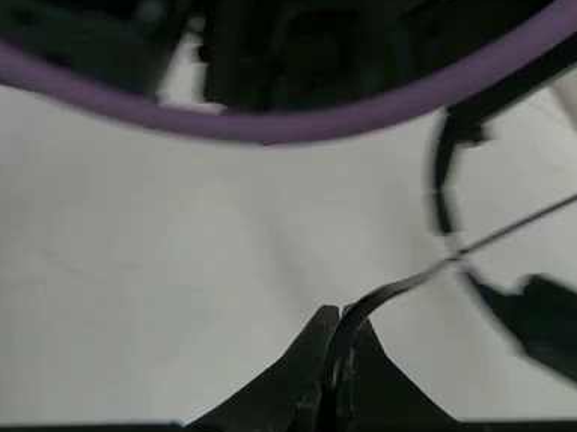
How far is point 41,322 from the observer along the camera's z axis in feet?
1.799

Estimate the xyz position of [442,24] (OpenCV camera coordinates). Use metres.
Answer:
(0.049, -0.061, 0.188)

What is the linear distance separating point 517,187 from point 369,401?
624 mm

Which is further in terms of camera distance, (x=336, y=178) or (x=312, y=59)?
(x=336, y=178)

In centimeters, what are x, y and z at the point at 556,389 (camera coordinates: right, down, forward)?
(25.4, 16.5, 53.3)

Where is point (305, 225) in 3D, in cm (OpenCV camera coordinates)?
(1.8, 1.0, 61.5)

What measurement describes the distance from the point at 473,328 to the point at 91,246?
37.6 centimetres

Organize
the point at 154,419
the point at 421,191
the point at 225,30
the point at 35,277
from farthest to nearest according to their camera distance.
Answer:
the point at 421,191, the point at 35,277, the point at 154,419, the point at 225,30

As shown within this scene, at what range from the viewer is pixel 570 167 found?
67.2 centimetres

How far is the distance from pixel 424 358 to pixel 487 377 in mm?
63

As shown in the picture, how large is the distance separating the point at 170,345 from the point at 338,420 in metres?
0.486

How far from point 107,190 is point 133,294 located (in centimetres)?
11.9

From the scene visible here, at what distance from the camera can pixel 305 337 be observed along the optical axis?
0.118 m

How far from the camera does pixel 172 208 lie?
2.025 feet

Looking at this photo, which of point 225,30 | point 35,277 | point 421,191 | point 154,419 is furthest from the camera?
point 421,191

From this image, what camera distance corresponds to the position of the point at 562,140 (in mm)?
694

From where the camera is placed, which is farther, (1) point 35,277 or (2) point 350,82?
(1) point 35,277

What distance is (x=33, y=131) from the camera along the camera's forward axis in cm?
65.5

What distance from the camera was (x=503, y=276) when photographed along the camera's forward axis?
0.593 m

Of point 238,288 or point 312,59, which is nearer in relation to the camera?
point 312,59

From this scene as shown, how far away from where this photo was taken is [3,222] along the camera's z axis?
599mm

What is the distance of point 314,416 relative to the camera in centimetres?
7.9

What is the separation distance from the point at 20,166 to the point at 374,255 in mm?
366
